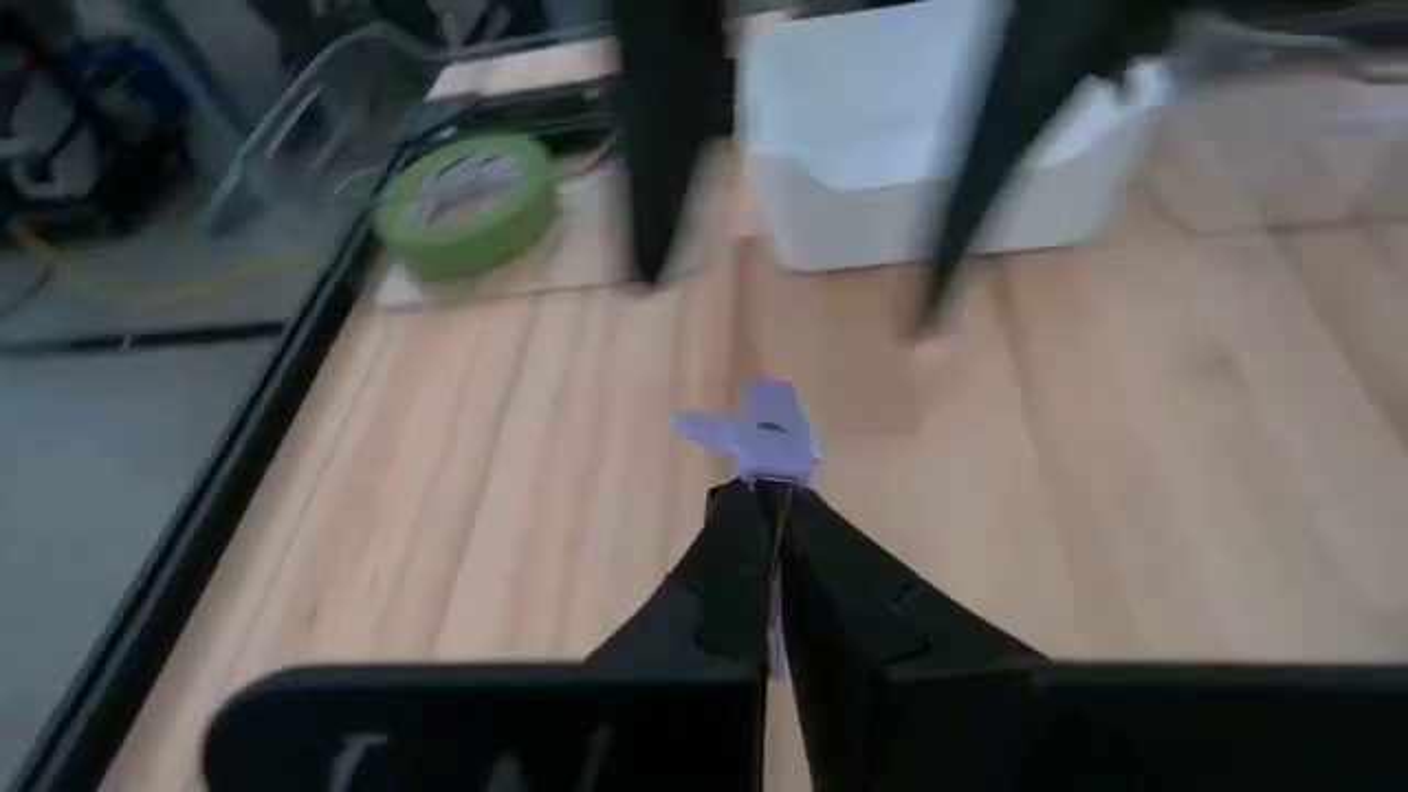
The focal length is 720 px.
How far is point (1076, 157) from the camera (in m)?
0.33
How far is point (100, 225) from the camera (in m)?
2.32
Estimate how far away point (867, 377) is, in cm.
34.6
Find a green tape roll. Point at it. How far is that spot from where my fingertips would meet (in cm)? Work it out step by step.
Where the fingertips would meet: at (775, 528), depth ≈ 11.0 cm
Green tape roll: at (491, 168), depth ≈ 48.1 cm
Ahead = object depth − fingertip depth = 48.1 − 11.0 = 37.1 cm
Right of the fingertips ≈ -15.8 cm
Down from the fingertips ≈ -17.8 cm
Straight-line distance = √(ahead² + right² + down²) = √(37.1² + (-15.8)² + (-17.8)²) = 44.1 cm
